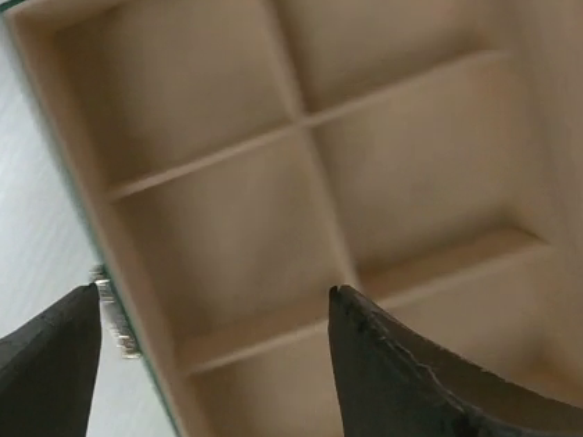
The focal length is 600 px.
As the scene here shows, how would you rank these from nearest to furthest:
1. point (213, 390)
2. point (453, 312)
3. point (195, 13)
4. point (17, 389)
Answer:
point (17, 389) → point (195, 13) → point (213, 390) → point (453, 312)

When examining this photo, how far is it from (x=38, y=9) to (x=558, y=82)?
221 mm

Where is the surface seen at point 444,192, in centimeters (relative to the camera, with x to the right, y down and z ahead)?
(6.9, -1.2, 28.5)

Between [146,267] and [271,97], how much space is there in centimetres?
9.3

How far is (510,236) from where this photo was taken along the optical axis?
0.292 meters

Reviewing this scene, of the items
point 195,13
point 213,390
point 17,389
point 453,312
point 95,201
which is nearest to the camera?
point 17,389

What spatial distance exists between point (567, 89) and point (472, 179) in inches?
2.22

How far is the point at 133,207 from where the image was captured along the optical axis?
263 millimetres

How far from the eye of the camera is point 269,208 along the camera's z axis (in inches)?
10.77

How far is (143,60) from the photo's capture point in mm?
250

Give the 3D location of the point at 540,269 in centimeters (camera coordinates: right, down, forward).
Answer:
(11.7, 2.5, 30.0)

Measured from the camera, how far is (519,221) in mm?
293

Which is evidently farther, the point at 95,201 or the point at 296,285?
the point at 296,285

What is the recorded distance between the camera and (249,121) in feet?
0.864

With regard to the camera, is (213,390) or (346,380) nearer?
(346,380)

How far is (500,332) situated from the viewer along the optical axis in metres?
0.304

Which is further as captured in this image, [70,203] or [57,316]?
[70,203]

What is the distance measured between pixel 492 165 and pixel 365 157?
0.059 metres

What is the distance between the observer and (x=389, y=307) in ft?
0.891

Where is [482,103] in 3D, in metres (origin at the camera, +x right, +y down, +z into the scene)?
(0.084, -0.051, 0.279)

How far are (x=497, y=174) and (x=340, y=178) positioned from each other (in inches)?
2.85

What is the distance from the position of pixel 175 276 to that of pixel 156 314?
0.024 m

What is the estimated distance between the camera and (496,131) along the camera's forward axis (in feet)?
0.927
